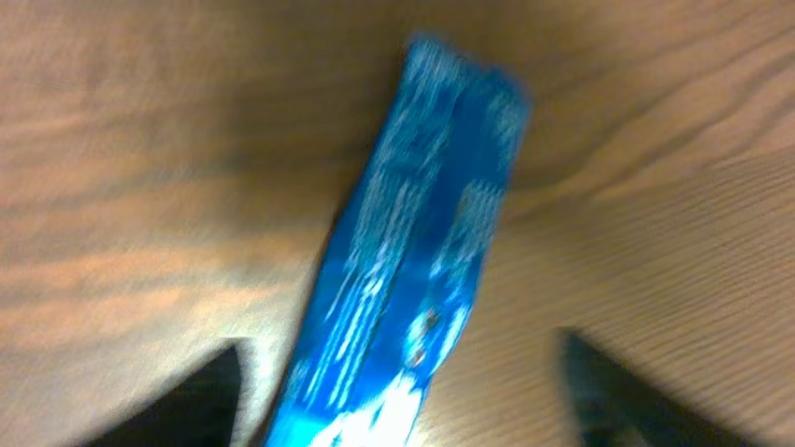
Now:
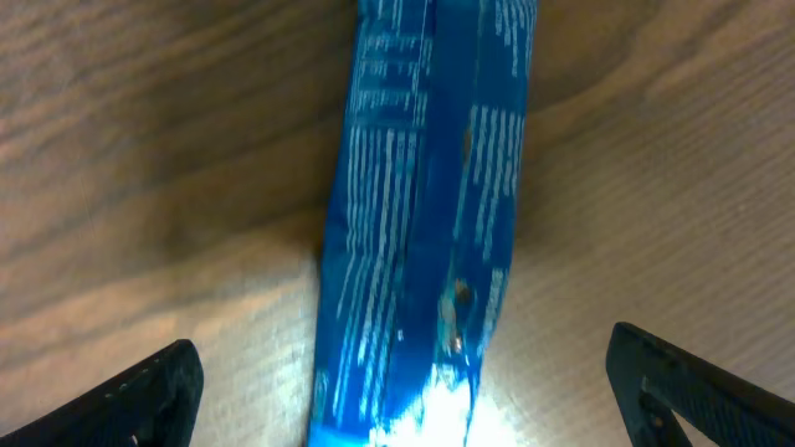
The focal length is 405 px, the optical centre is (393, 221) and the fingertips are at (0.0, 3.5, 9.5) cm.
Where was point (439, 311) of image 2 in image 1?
[410, 329]
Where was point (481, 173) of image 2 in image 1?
[465, 230]
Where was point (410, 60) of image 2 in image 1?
[432, 137]
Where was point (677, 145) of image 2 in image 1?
[605, 245]
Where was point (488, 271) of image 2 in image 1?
[453, 305]
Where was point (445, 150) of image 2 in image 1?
[443, 210]
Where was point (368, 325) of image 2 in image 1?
[351, 329]
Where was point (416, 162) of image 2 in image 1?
[420, 212]
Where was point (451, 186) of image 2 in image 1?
[440, 238]
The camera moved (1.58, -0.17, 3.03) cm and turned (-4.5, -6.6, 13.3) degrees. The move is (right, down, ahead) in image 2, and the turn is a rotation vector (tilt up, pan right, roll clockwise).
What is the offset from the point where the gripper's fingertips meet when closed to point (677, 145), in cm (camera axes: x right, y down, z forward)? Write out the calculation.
In image 1: (605, 245)
Lens distortion: small, but there's too little parallax to triangulate reliably
Estimated depth ≈ 15.1 cm
Right of the camera = (x − centre x) × depth / focal length = (677 − 393) × 15.1 / 405 = 10.6 cm
Down from the camera = (y − centre y) × depth / focal length = (145 − 221) × 15.1 / 405 = -2.8 cm
Offset = (right, down, depth) − fingertips = (10.6, -2.8, 15.1) − (0.0, 3.5, 9.5) = (10.6, -6.3, 5.6) cm
Would the fingertips close on that exact spot? no
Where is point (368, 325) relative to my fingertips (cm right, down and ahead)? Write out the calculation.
In image 1: (351, 329)
Lens distortion: small
With the camera's turn undone = (351, 329) rotated by (4.5, 6.6, -13.3) degrees = (420, 297)
Disparity in x = 420 − 368 = 52 px
Pixels from centre = 420 − 393 = 27 px
Depth = (focal length × move right − pixels from centre × move ahead) / disparity = (405 × 1.58 − 27 × 3.03) / 52 = (639.9 − 81.81) / 52 = 558.09 / 52 = 10.7 cm
Right of the camera = (x − centre x) × depth / focal length = (368 − 393) × 10.7 / 405 = -0.7 cm
Down from the camera = (y − centre y) × depth / focal length = (325 − 221) × 10.7 / 405 = 2.7 cm
Offset = (right, down, depth) − fingertips = (-0.7, 2.7, 10.7) − (0.0, 3.5, 9.5) = (-0.7, -0.8, 1.2) cm
Would the fingertips close on that exact spot? maybe
